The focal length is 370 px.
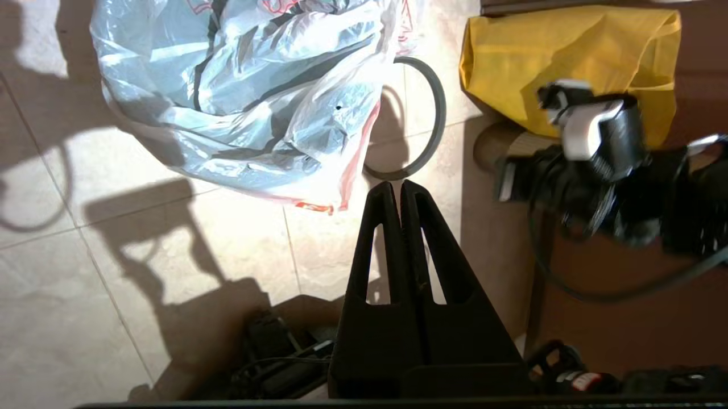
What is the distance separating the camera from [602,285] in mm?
1080

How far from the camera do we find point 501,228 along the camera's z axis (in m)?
1.114

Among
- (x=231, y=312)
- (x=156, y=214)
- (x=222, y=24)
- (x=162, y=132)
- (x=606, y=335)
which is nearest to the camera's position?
(x=162, y=132)

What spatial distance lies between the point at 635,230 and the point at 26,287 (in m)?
0.750

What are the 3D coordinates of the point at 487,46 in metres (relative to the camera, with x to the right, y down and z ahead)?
(0.257, -0.329, 0.750)

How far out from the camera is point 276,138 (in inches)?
16.58

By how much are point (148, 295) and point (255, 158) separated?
0.413 metres

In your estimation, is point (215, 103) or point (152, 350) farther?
point (152, 350)

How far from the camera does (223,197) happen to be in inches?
25.38

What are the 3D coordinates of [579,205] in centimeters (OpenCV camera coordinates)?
(17.5, -0.1, 29.6)

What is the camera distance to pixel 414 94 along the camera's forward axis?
79.1cm

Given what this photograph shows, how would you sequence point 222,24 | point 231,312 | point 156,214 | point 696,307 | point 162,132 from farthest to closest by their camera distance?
1. point 696,307
2. point 231,312
3. point 156,214
4. point 222,24
5. point 162,132

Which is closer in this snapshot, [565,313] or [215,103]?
[215,103]

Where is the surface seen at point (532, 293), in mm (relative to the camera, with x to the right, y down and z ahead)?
(612, 307, 1315)

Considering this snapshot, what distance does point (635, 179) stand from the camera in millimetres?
276

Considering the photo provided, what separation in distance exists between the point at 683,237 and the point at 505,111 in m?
0.587

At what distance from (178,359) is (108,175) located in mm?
366

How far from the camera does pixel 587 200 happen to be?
0.287m

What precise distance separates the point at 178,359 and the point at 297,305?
0.242 metres

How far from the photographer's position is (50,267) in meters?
0.542

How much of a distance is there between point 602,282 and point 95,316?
4.062ft

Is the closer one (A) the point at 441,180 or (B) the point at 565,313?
(A) the point at 441,180

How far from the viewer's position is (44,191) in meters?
0.512
